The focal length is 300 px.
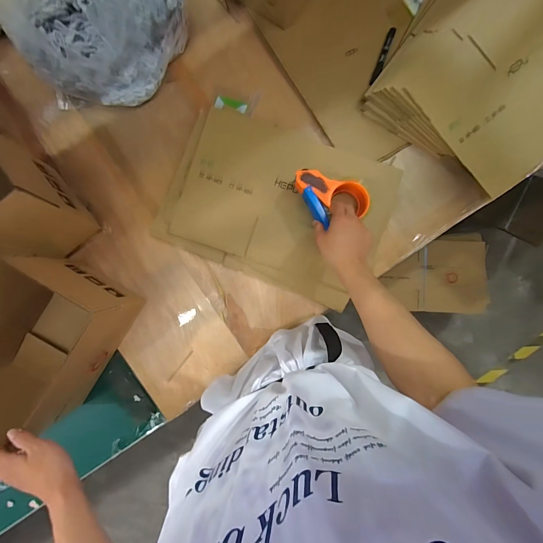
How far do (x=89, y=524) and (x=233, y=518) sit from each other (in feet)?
1.084

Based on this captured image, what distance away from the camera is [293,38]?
0.657 metres

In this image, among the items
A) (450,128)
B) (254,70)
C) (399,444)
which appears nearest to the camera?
(399,444)

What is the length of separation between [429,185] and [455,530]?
0.665 metres

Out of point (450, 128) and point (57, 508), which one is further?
point (450, 128)

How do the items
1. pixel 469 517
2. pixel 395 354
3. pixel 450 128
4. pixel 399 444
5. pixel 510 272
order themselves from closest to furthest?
1. pixel 469 517
2. pixel 399 444
3. pixel 395 354
4. pixel 450 128
5. pixel 510 272

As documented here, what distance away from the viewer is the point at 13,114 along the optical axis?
26.44 inches

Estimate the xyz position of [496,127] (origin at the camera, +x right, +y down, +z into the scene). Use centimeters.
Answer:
(44.7, -28.6, 59.7)

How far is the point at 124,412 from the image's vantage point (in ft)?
2.142

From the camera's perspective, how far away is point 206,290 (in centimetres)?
65.4

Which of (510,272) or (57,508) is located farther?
(510,272)

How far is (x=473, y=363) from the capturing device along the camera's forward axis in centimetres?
142.7

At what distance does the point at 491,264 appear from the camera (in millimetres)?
1423

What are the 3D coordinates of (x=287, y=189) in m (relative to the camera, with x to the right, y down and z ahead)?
(0.033, -0.174, 0.641)

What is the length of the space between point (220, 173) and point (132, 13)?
0.346 metres

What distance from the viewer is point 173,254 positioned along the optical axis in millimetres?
651

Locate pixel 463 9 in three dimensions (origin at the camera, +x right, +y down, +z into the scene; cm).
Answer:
(38.5, -52.5, 60.1)

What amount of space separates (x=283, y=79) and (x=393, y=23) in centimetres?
26.5

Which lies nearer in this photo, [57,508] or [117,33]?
[57,508]

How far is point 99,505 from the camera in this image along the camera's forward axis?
1380 millimetres

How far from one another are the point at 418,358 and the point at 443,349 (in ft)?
0.102

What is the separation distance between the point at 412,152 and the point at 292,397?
0.626 metres

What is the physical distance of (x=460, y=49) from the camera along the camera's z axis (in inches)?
23.03
